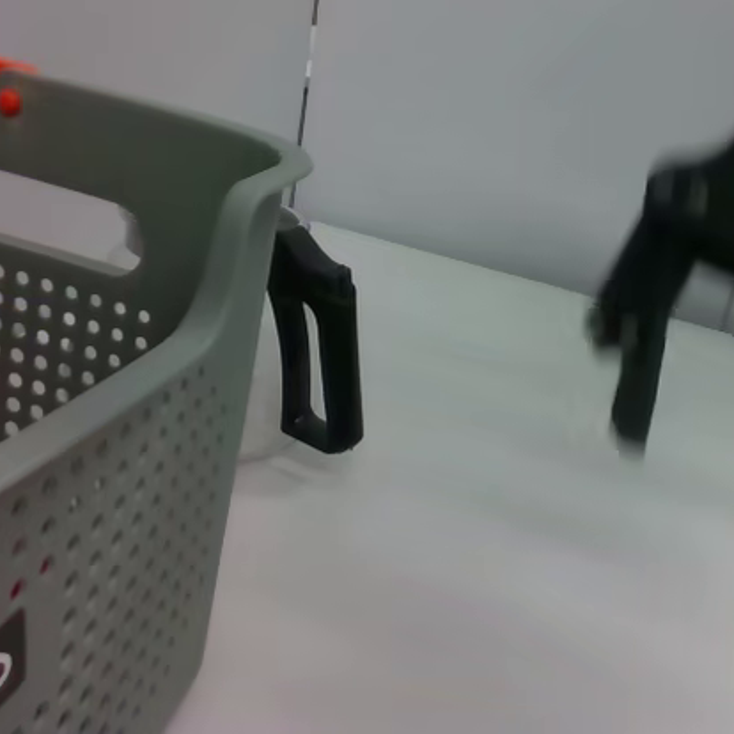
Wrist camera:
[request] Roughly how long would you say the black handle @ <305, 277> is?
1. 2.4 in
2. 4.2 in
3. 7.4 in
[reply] 2
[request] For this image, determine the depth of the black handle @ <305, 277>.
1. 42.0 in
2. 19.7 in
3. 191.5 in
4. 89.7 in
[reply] 2
